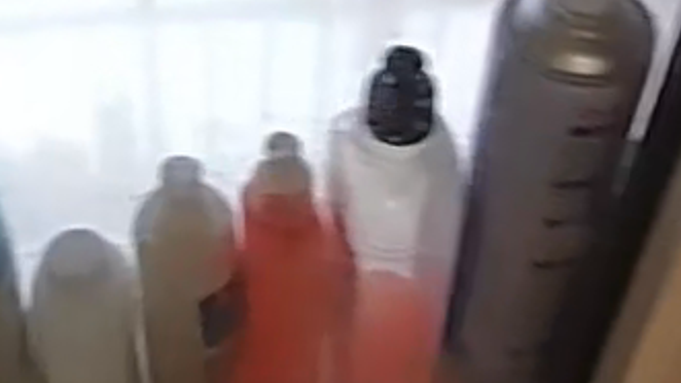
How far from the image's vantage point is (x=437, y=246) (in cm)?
67.8

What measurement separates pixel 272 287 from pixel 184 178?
0.252 feet

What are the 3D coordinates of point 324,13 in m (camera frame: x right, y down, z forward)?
(-0.037, -0.403, 2.935)

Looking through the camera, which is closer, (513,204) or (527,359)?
(513,204)

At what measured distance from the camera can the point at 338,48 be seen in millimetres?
2968

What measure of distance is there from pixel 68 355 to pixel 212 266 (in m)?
0.09

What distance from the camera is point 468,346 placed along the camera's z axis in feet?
2.04

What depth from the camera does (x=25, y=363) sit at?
605 mm

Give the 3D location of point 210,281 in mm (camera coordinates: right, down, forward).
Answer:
(-58, 40, 583)

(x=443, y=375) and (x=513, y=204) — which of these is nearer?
(x=513, y=204)

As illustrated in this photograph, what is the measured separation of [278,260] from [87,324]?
0.323 feet

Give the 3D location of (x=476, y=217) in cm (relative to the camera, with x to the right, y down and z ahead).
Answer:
(6.0, 1.1, 57.4)

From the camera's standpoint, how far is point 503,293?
0.59 metres

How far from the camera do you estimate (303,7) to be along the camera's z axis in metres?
2.94

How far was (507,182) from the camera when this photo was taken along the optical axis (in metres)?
0.55

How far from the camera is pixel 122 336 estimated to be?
2.005 ft

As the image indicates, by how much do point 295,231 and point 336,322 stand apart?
65 millimetres

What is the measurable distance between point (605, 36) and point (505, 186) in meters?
0.09

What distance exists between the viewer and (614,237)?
547 millimetres

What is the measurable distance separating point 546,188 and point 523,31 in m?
0.07
